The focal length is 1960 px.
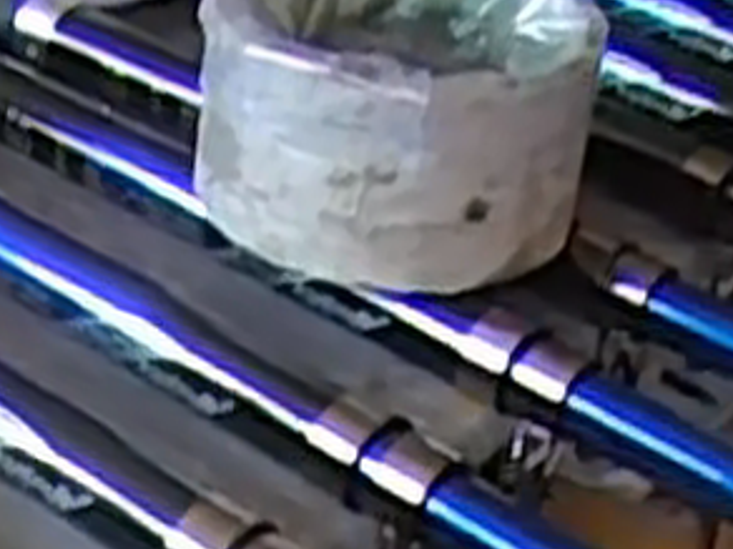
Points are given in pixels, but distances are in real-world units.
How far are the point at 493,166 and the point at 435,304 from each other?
0.108ft

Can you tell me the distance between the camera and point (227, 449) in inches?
14.77

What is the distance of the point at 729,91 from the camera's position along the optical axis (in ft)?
1.735

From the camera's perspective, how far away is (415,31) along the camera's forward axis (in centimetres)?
44.0

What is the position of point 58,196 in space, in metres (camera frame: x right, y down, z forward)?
(-0.073, -0.018, 0.460)

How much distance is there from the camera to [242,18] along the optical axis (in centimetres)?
39.6

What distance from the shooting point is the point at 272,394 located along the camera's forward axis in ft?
1.220

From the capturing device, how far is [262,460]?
1.220ft

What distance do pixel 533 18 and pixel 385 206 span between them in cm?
5.9

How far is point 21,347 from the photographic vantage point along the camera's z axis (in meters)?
0.408

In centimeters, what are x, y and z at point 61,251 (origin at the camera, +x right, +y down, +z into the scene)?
(-6.3, -0.5, 40.2)

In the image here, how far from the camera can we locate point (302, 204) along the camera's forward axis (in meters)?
0.392

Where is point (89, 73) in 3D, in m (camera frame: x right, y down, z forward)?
(-0.071, -0.052, 0.502)

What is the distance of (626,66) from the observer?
519mm
